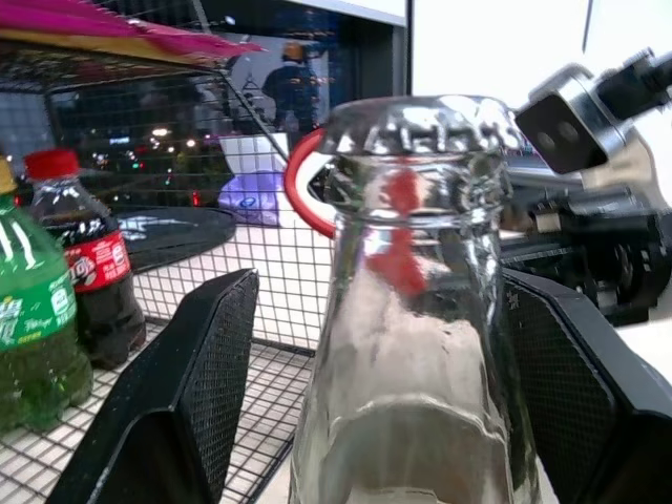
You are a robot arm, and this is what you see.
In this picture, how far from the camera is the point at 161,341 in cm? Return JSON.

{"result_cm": 6.8}

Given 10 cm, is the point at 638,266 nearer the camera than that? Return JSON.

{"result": false}

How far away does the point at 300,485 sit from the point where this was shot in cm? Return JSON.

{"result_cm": 8.0}

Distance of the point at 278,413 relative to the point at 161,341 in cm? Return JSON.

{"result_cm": 21.2}

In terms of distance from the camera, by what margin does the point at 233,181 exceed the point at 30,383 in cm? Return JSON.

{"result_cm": 45.4}

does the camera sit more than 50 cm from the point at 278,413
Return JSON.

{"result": false}

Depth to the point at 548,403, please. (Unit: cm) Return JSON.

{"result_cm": 7.1}

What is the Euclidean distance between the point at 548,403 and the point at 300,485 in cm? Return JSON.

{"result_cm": 4.9}

